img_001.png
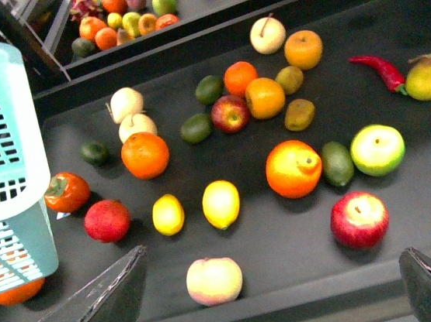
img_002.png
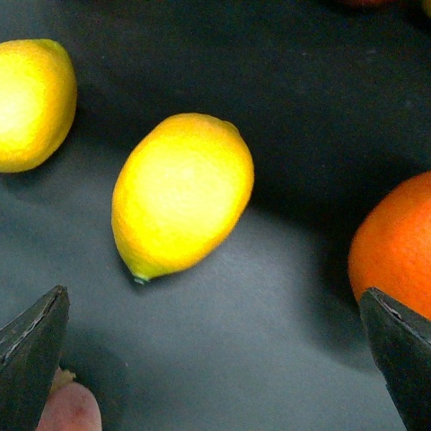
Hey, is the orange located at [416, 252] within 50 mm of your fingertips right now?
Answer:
nope
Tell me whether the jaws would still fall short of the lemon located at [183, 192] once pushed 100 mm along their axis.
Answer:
nope
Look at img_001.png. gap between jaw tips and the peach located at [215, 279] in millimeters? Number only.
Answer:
356
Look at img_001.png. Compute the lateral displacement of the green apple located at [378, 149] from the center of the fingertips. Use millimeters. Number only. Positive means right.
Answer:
+200
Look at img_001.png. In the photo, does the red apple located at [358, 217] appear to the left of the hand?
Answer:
nope
